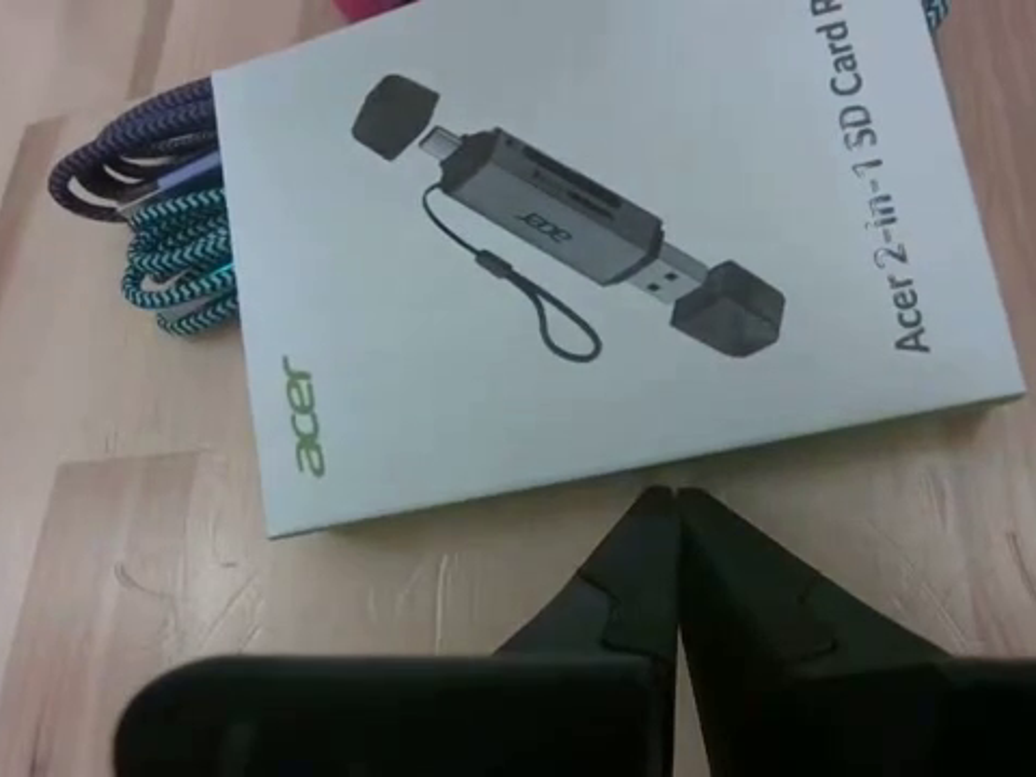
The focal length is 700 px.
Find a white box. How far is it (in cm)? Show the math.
Location: (689, 98)
Edge pixels: (240, 289), (959, 152)
Apparent size = √((959 − 240)² + (289 − 152)²) = 732 px
Actual size ≈ 11.4 cm
Depth = focal length × actual size / apparent size = 700 × 11.4 / 732 = 10.9 cm
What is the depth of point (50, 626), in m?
0.139
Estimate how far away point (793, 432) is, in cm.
9.7
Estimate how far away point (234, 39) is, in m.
0.180
